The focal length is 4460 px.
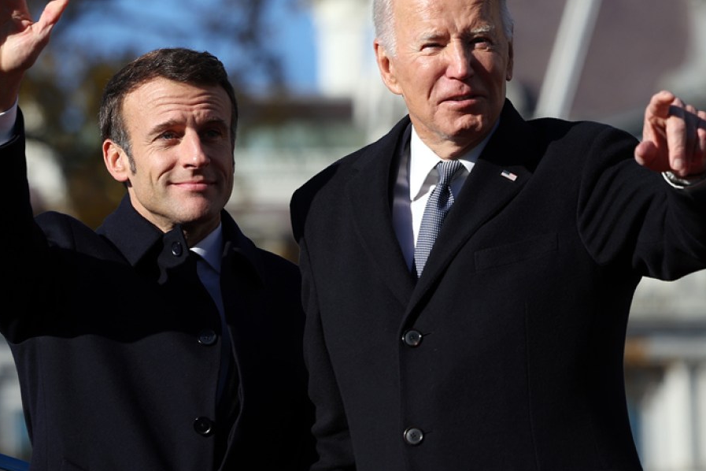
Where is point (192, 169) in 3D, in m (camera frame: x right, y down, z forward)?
(-0.33, -0.14, 9.27)

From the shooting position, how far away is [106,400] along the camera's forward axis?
9.28 m

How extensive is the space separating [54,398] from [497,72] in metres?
1.34

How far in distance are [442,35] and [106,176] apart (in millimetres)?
21986

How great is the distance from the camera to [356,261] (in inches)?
346

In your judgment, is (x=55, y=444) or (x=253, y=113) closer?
(x=55, y=444)

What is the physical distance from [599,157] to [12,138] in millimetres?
1209

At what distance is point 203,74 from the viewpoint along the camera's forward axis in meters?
9.37

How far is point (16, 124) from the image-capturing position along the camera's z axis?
890cm

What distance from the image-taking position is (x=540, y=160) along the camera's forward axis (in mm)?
8705

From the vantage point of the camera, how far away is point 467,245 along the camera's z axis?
27.9ft

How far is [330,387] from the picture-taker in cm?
889

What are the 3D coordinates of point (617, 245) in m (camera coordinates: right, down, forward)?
(0.49, 0.02, 8.21)

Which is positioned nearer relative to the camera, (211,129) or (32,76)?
(211,129)

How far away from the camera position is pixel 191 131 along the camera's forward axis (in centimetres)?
927

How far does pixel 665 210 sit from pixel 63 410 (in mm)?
1818

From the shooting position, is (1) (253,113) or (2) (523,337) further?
(1) (253,113)

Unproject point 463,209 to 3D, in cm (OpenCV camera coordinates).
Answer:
(21, -5, 855)

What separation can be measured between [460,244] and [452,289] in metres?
0.10

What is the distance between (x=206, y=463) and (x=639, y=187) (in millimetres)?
1450

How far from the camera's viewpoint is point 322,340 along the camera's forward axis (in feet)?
29.4
